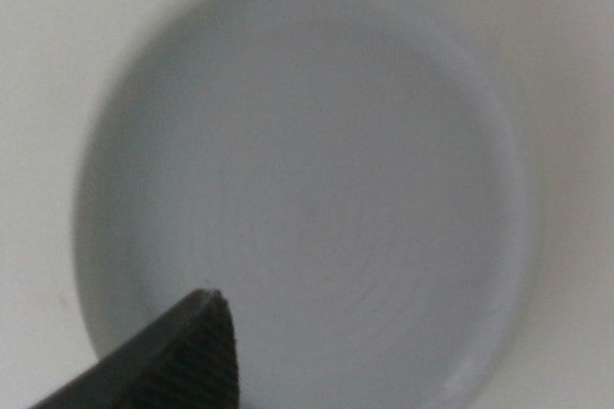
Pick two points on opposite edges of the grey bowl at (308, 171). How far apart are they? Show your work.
True size ≈ 18.3 cm
Edges: (77, 216), (533, 216)
Size in the image = 533 − 77 = 456 px
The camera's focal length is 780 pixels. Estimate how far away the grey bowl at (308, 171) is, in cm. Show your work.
Distance from the camera = focal length × true size / size in the image = 780 × 18.3 / 456 = 31.3 cm
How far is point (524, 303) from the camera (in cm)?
27.8
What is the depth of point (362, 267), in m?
0.297
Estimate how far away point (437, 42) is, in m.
0.295
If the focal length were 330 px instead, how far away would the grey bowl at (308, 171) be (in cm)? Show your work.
Distance from the camera = focal length × true size / size in the image = 330 × 18.3 / 456 = 13.2 cm
